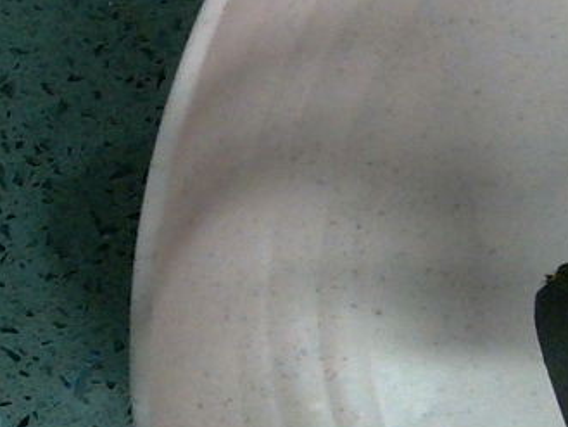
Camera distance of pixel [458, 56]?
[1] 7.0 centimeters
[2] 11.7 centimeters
[2] 11.7 centimeters
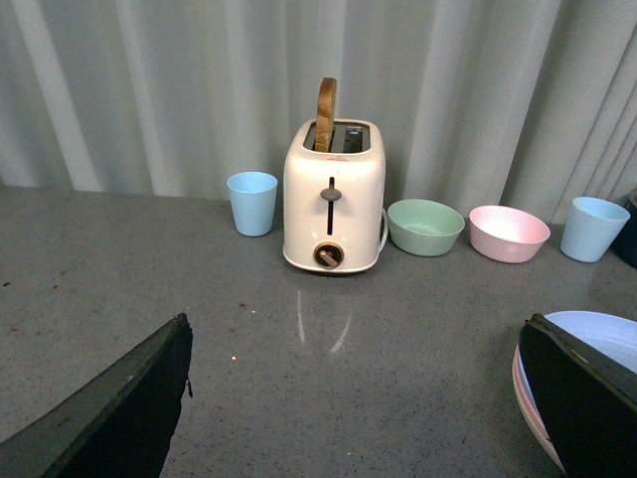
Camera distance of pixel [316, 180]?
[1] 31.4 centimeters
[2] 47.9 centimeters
[2] 47.9 centimeters
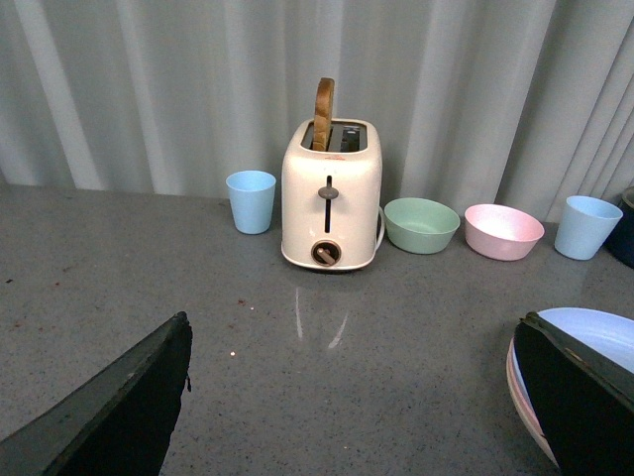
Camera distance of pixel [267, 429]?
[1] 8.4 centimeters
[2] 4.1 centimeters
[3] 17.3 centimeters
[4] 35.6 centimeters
[4] 35.6 centimeters
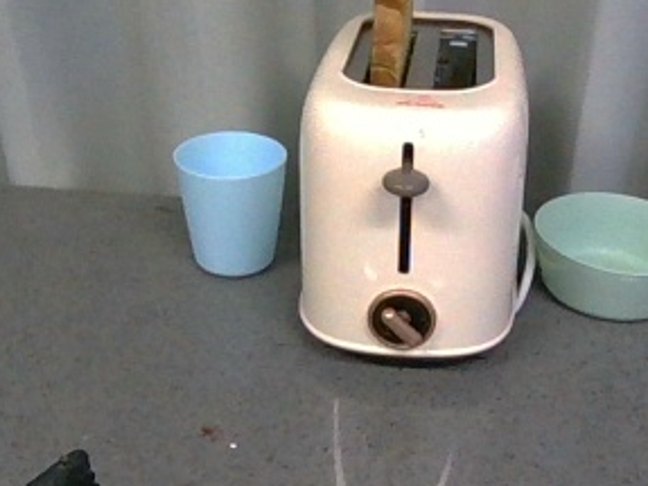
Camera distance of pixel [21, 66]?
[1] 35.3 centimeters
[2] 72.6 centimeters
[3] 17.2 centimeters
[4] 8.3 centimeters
[2] 72.6 centimeters
